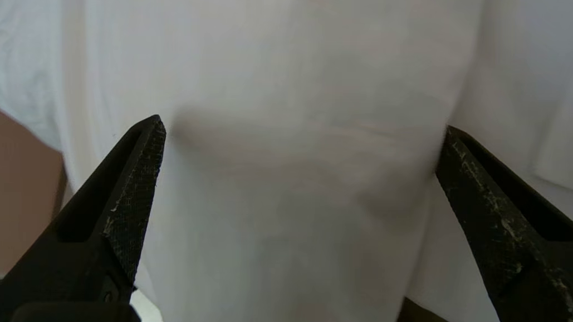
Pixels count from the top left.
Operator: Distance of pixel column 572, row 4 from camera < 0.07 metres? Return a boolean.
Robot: false
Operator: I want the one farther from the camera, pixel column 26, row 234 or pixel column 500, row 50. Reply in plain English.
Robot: Pixel column 26, row 234 sits farther back.
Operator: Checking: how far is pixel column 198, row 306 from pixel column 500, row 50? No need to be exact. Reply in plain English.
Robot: approx 0.15 metres
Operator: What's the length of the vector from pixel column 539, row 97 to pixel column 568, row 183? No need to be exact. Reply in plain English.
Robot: Just about 0.03 metres.
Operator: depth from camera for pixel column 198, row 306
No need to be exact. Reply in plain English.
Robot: Roughly 0.15 metres.
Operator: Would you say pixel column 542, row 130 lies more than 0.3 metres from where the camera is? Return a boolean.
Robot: false
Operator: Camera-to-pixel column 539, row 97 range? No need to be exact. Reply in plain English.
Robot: About 0.13 metres from the camera.
